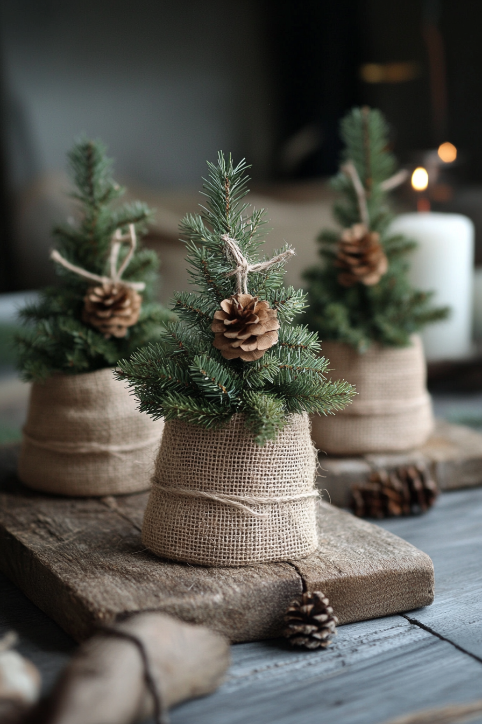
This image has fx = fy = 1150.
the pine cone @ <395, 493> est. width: 31 mm
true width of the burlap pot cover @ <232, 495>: 95 mm
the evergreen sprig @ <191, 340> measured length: 166 mm
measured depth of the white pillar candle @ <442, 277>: 999 mm
